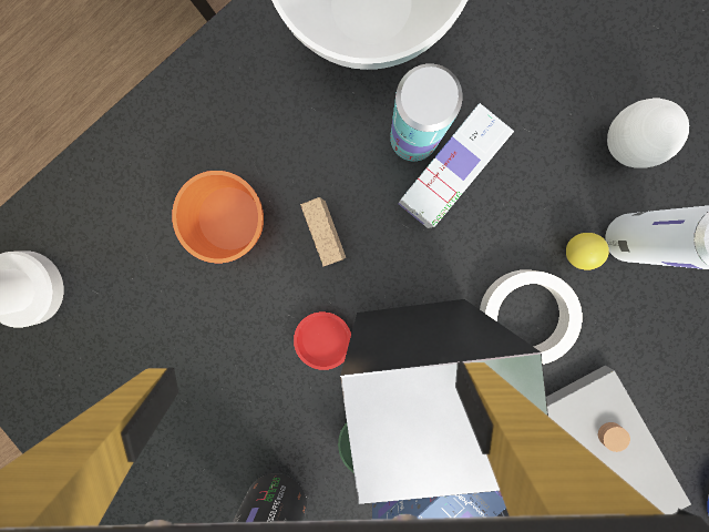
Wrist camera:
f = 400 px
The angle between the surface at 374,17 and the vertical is 90 degrees.
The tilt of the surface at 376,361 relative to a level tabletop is 90 degrees.
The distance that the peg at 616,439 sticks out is 0.4in.
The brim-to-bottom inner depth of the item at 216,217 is 1.4in.
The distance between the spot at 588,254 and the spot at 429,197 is 6.9in.
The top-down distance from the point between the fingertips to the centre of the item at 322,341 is 3.6in.
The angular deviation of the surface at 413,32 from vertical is 44 degrees.
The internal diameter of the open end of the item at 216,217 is 3.5in.
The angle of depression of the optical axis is 85 degrees.
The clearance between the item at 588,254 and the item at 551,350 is 0.8in.
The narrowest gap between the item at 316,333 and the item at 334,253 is 2.1in.
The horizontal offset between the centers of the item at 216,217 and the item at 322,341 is 7.0in.
